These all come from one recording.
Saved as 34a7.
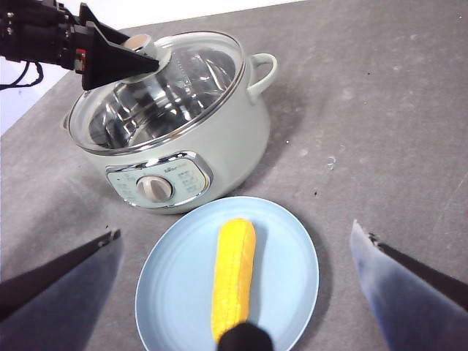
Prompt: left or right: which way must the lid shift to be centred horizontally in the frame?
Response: right

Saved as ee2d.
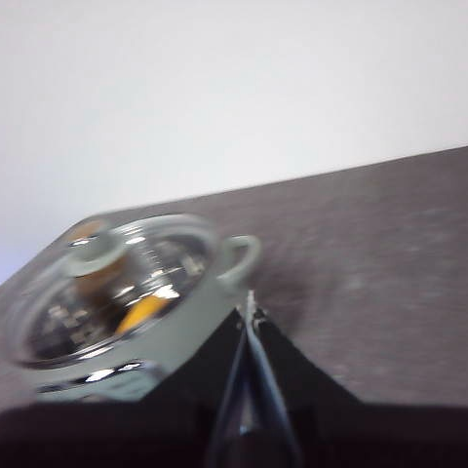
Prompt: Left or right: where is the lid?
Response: left

